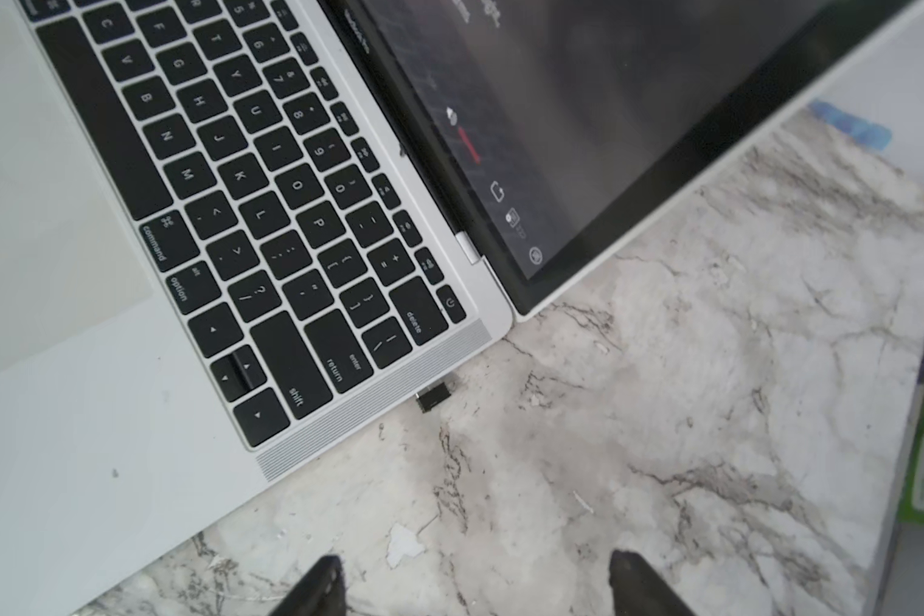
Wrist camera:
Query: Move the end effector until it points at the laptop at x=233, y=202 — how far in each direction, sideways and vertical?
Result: Move the gripper 104 mm left and 62 mm up.
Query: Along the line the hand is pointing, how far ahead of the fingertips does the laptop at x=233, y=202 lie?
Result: About 120 mm.
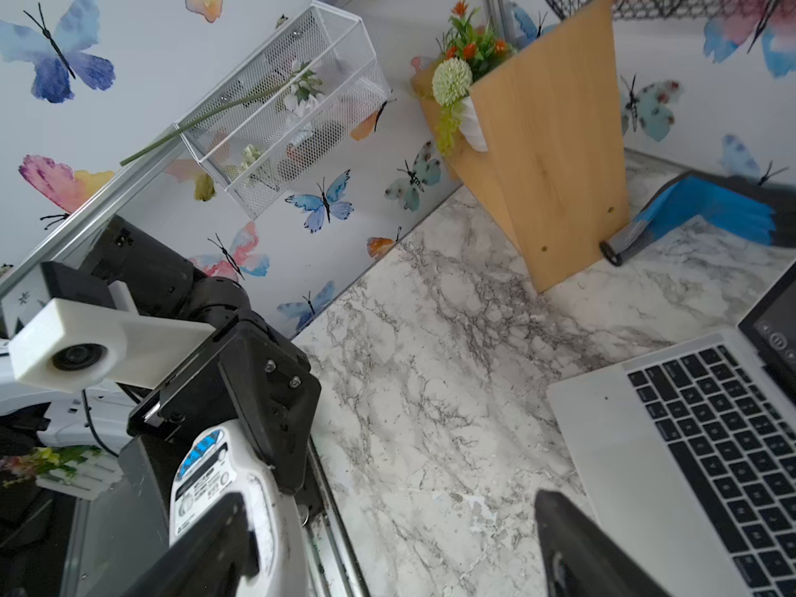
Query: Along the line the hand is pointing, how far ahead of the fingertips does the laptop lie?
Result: About 210 mm.
